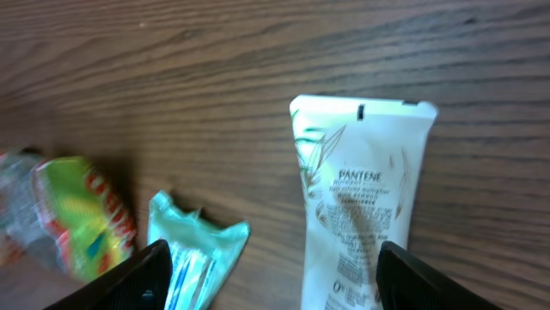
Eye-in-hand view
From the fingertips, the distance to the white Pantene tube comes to 7.7cm.
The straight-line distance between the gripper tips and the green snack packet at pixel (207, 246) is 11.7cm.
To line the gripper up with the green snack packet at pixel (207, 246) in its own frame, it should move 4.7cm left and 7.1cm down.
